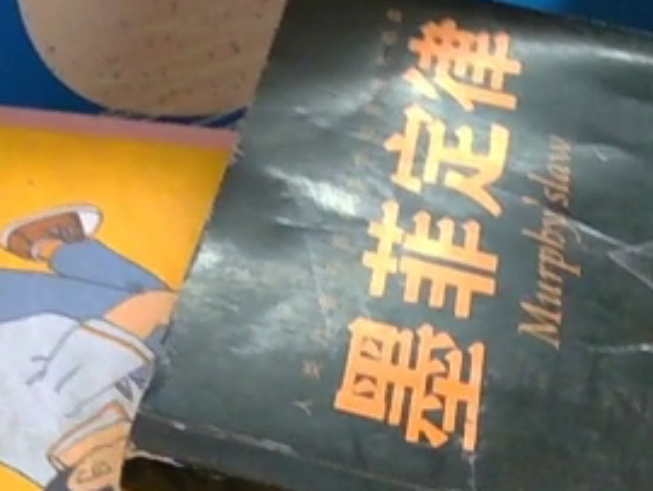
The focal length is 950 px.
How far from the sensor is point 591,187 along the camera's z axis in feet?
0.70

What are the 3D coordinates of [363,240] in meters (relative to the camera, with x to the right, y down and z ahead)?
(0.008, -0.001, 0.196)

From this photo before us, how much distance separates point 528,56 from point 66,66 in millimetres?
316

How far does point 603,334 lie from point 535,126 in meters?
0.06

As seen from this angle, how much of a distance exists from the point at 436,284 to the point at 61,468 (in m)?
0.08

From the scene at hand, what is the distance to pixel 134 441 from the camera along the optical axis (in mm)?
156

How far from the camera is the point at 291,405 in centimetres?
16.7

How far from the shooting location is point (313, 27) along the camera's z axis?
0.23 meters

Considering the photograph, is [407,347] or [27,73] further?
[27,73]

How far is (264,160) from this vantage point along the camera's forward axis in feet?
0.67

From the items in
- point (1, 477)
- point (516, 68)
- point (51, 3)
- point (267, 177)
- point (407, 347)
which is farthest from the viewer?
point (51, 3)

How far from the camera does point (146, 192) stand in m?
0.21

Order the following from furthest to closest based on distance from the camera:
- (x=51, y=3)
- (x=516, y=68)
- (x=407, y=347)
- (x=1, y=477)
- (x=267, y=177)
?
(x=51, y=3) > (x=516, y=68) > (x=267, y=177) > (x=407, y=347) > (x=1, y=477)

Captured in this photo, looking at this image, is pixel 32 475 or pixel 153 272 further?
pixel 153 272

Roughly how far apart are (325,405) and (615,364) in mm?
61

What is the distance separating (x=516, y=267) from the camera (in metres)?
0.20

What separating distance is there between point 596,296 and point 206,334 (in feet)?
0.27

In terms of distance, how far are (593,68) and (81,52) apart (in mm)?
322

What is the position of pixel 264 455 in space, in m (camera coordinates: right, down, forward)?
(-0.010, 0.036, 0.160)

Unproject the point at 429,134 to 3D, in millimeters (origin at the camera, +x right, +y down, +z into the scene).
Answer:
(23, -25, 219)

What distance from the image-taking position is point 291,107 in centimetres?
21.7

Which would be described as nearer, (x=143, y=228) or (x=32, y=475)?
(x=32, y=475)

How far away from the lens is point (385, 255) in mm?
195
